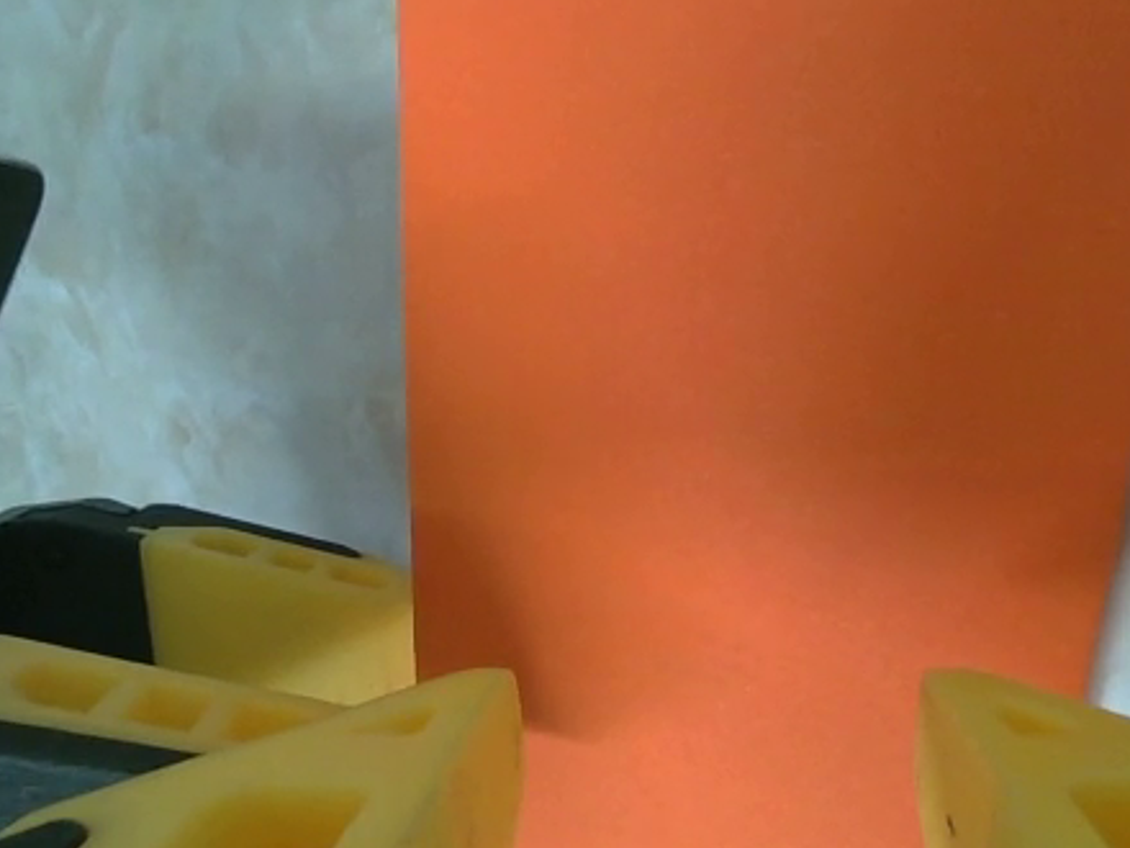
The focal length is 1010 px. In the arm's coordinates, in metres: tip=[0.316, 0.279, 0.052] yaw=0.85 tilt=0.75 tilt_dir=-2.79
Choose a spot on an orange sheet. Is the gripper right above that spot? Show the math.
Orange sheet: at (792, 232)
Where the gripper would land: (882, 617)
Error right in the picture ≈ -0.007 m
Error up in the picture ≈ 0.044 m
Picture right, in the arm's axes = (cos(yaw), sin(yaw)) = (cos(0.85), sin(0.85)) = (0.660, 0.751)
Picture up, in the arm's axes = (-sin(yaw), cos(yaw)) = (-0.751, 0.660)
Move = error right × picture right + error up × picture up = -0.007 × (0.660, 0.751) + 0.044 × (-0.751, 0.660) = (-0.038, 0.024) m
New position = tip + move = (0.316, 0.279) + (-0.038, 0.024) = (0.278, 0.303) m
Distance to move = √((-0.038)² + 0.024²) = 0.045 m
Lined up (within 0.02 m)? 0.045 ≥ 0.02, so no
